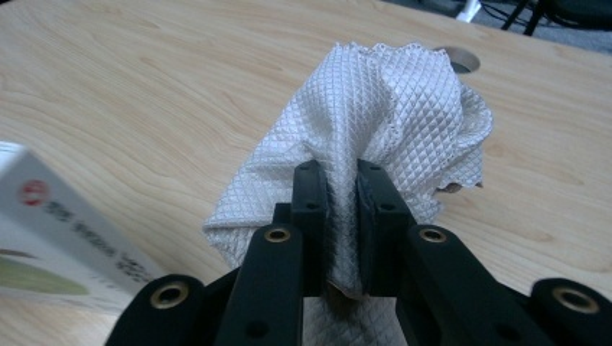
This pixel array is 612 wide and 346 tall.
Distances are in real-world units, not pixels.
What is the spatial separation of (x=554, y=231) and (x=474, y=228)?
5.0cm

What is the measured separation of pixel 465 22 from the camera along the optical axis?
36.3cm

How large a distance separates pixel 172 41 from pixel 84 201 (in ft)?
1.018

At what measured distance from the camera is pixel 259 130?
0.259 meters

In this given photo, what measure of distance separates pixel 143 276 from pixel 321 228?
94 millimetres

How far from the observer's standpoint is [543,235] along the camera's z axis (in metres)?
0.194

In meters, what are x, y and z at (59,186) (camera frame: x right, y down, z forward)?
(-0.068, 0.004, 0.087)

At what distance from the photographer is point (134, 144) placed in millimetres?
251

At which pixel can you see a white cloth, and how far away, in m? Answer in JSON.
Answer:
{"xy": [376, 121], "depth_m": 0.104}

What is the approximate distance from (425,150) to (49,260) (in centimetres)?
12.9

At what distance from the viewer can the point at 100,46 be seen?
347mm

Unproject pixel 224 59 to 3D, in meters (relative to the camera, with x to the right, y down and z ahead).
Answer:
(-0.084, -0.117, 0.324)

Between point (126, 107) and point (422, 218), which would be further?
point (126, 107)

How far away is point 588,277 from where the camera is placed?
17.8 cm

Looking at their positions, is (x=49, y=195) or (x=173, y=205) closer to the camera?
(x=49, y=195)

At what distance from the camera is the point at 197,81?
303 millimetres

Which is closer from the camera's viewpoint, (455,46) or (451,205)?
(451,205)

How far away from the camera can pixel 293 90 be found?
291 mm
